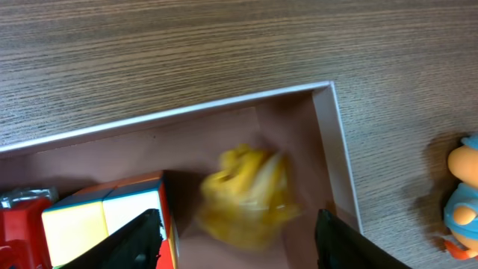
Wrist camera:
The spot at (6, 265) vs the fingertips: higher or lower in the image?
Lower.

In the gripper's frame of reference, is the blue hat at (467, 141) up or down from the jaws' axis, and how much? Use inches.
Down: 0.8 in.

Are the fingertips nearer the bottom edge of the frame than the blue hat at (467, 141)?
Yes.

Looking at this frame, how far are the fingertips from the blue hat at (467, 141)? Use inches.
8.6 in.

